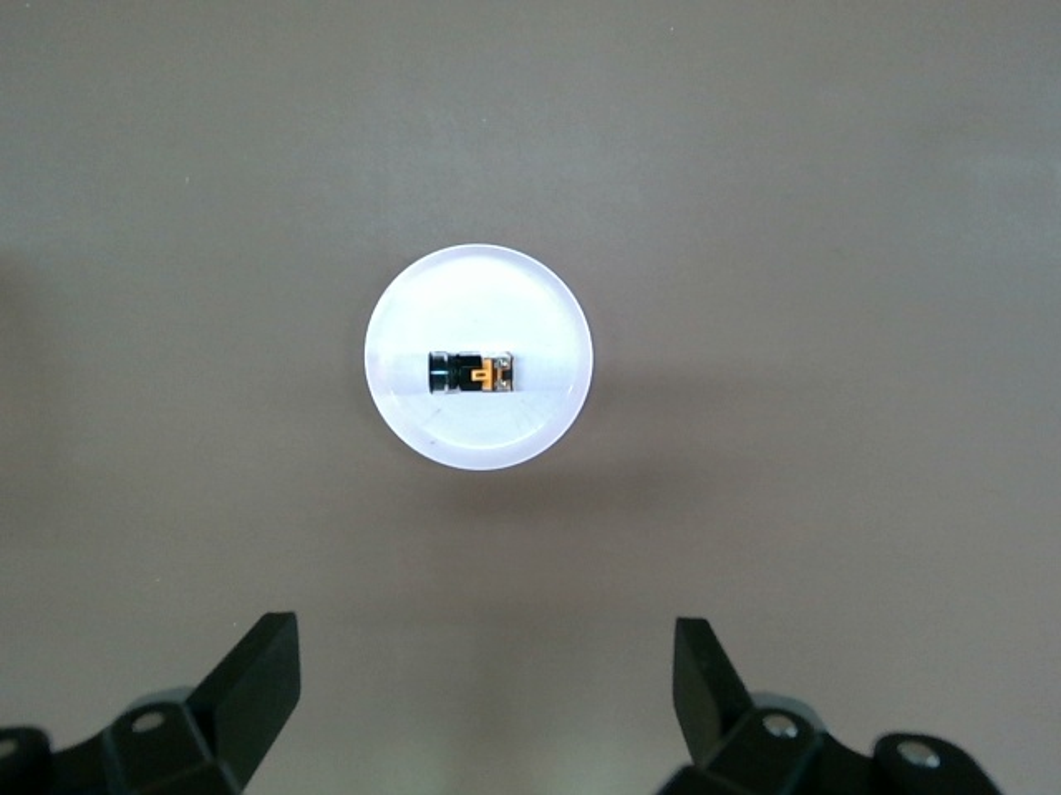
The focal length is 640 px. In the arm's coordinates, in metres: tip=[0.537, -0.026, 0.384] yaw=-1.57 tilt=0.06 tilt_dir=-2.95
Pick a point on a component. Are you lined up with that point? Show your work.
Component: at (451, 371)
Spot straight below the gripper: (512, 392)
Offset right in the image ≈ -0.048 m
Offset up in the image ≈ 0.022 m
Image right, in the arm's axes = (cos(yaw), sin(yaw)) = (cos(-1.57), sin(-1.57)) = (0.001, -1.000)
Image up, in the arm's axes = (-sin(yaw), cos(yaw)) = (1.000, 0.001)
Move = offset right × image right + offset up × image up = -0.048 × (0.001, -1.000) + 0.022 × (1.000, 0.001) = (0.022, 0.048) m
New position = tip + move = (0.537, -0.026) + (0.022, 0.048) = (0.559, 0.022) m
Length of the move = √(0.022² + 0.048²) = 0.053 m
Lined up (within 0.02 m)? 0.053 ≥ 0.02, so no
